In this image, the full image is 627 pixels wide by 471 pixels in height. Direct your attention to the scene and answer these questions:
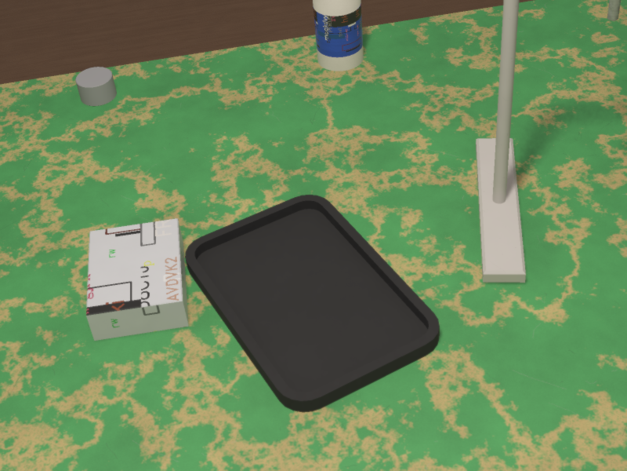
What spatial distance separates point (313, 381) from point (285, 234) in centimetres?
14.9

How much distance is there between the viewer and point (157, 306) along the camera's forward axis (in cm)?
70.4

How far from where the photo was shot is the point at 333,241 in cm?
77.2

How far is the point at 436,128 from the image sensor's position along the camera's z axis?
0.87 metres

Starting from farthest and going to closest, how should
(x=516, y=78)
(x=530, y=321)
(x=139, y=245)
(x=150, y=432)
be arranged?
(x=516, y=78) → (x=139, y=245) → (x=530, y=321) → (x=150, y=432)

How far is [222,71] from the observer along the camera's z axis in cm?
96.6

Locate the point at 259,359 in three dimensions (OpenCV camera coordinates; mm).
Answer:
(-36, 83, 679)

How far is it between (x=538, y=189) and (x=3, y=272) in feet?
1.39

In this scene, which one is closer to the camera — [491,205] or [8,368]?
[8,368]

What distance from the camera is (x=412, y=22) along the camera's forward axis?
100.6 centimetres

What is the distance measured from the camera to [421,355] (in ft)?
2.24

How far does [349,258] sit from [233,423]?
16.5cm

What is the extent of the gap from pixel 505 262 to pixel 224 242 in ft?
0.70

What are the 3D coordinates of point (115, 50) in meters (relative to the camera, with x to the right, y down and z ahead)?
(-0.534, -0.498, 2.732)

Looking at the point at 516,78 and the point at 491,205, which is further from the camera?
the point at 516,78

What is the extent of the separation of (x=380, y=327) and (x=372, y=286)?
1.59 inches

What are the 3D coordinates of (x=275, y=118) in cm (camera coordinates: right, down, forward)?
(-3.4, -10.4, 90.2)

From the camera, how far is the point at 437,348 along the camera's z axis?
0.69 metres

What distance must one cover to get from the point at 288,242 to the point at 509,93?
0.20 metres

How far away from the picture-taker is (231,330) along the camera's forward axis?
0.71 m

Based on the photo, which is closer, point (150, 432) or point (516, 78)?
point (150, 432)

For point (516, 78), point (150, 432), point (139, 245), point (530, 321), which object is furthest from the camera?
point (516, 78)

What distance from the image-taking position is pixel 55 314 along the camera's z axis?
0.74m
